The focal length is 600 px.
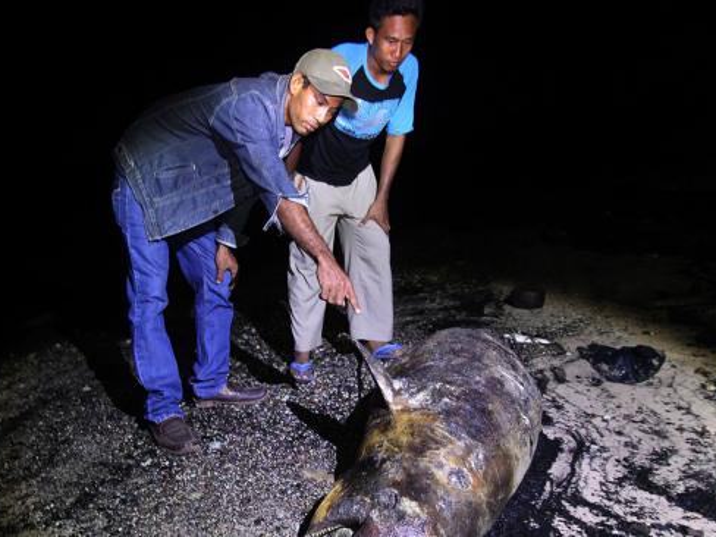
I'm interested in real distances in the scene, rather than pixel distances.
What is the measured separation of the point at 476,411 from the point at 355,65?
6.94 ft

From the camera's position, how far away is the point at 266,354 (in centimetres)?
453

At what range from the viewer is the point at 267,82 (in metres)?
2.87

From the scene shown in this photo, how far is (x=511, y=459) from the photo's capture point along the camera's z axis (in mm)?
2567

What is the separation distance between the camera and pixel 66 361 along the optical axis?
14.8ft

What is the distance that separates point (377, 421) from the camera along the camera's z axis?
263cm

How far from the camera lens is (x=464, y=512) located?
2252 mm

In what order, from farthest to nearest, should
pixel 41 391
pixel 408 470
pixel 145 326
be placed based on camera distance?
pixel 41 391, pixel 145 326, pixel 408 470

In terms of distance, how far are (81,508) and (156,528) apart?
0.46 m

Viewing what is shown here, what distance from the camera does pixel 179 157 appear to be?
2.97 meters

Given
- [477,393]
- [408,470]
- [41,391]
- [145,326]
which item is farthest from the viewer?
[41,391]

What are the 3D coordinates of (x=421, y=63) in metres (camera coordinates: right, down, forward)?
(1.86, -5.97, 17.56)

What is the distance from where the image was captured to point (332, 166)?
3.72 meters

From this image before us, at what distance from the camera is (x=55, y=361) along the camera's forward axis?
4.52 m

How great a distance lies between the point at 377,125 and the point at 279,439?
6.29ft

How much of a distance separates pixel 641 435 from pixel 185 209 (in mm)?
2818

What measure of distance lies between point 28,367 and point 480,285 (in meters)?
3.94

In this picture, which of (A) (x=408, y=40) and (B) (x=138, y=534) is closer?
(B) (x=138, y=534)

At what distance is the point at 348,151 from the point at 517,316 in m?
2.33

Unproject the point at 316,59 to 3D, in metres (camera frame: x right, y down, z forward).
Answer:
(-0.19, -0.94, 2.72)

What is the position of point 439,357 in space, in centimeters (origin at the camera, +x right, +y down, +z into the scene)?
(40, 43, 294)

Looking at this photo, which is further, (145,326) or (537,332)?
(537,332)

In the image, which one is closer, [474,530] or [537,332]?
[474,530]
